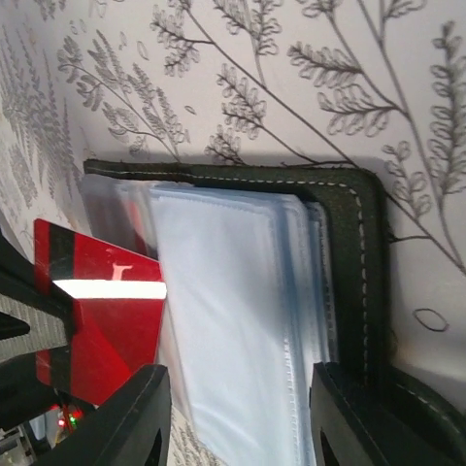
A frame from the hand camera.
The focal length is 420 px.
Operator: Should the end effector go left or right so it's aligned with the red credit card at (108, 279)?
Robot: Left.
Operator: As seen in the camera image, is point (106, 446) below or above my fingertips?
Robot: Below.
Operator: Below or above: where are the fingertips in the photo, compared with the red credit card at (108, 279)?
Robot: Below.
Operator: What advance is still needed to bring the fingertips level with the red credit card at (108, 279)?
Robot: About 5.7 cm.
